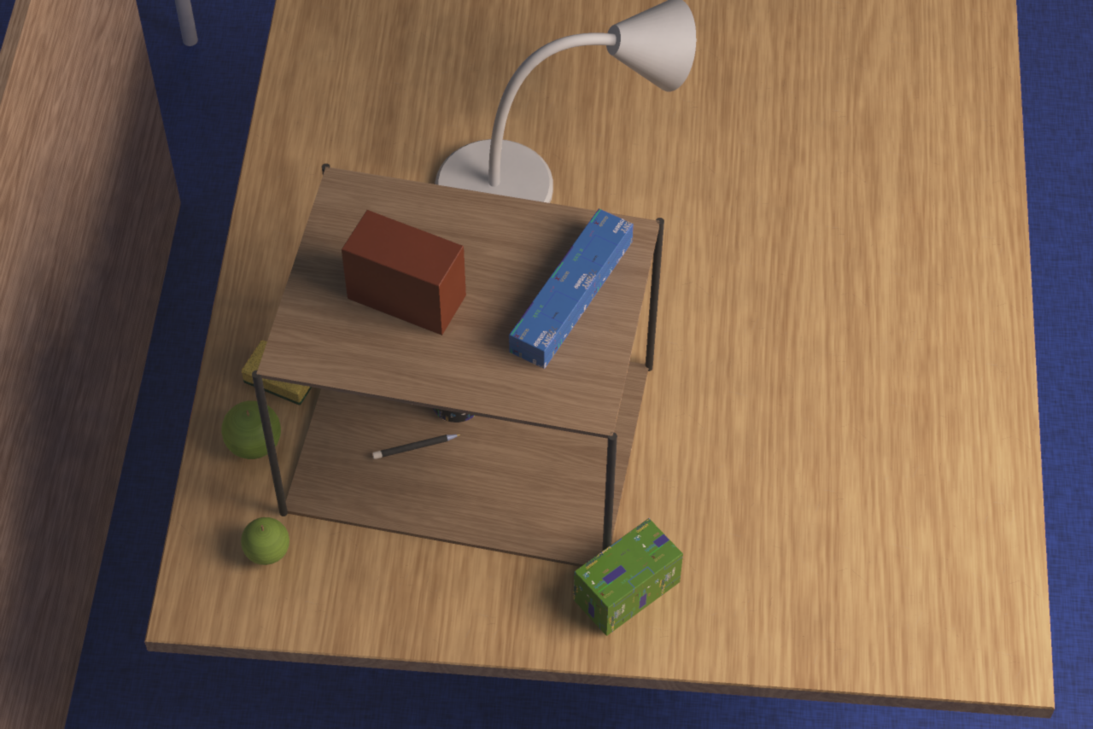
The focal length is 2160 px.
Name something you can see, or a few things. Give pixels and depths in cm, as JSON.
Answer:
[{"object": "box", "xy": [628, 576], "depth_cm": 262.7}]

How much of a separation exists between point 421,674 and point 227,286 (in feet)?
2.485

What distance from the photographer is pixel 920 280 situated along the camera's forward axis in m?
2.970

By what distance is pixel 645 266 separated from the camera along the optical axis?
8.476ft

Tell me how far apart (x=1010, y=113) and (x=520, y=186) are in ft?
2.380

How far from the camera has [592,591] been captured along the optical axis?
8.587 feet

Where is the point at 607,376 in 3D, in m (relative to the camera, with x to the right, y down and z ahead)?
(0.070, 0.014, 2.495)

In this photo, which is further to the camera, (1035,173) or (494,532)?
(1035,173)

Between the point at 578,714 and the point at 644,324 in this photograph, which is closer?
the point at 644,324

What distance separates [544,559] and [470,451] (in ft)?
0.597

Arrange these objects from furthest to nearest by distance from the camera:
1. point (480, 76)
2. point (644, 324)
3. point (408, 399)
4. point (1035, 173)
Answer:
point (1035, 173)
point (480, 76)
point (644, 324)
point (408, 399)

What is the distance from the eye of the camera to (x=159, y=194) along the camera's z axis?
3.711 meters

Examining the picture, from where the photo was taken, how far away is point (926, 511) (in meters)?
2.766

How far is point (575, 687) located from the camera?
3.359 m

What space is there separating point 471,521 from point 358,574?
15.9 centimetres

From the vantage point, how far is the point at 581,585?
2.639 m

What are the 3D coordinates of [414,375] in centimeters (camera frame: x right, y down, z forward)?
(-15.2, 1.2, 249.6)

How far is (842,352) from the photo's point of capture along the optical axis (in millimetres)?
2902
